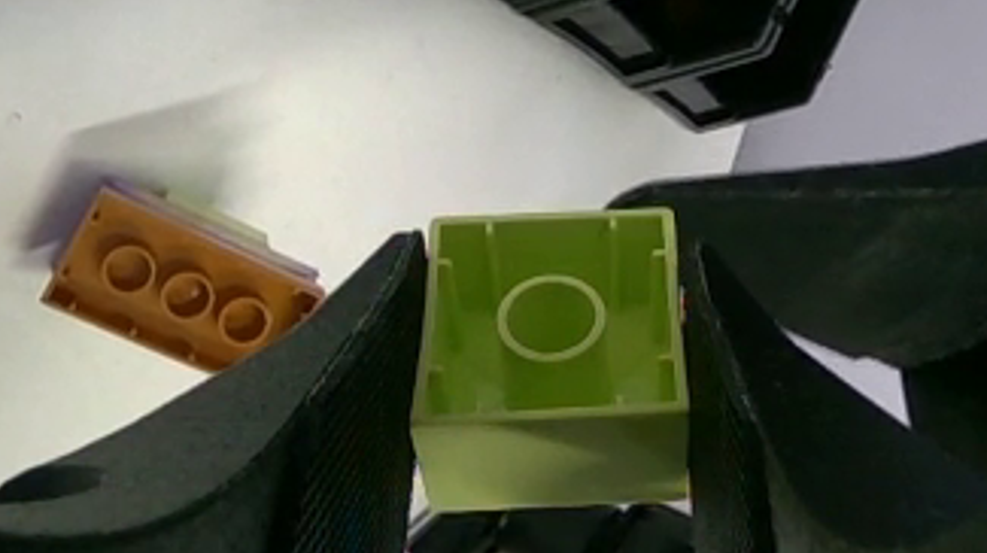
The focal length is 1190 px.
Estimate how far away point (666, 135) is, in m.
0.69
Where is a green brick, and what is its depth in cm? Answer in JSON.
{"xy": [551, 405], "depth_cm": 13.1}
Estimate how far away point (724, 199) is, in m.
0.17
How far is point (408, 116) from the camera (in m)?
0.44
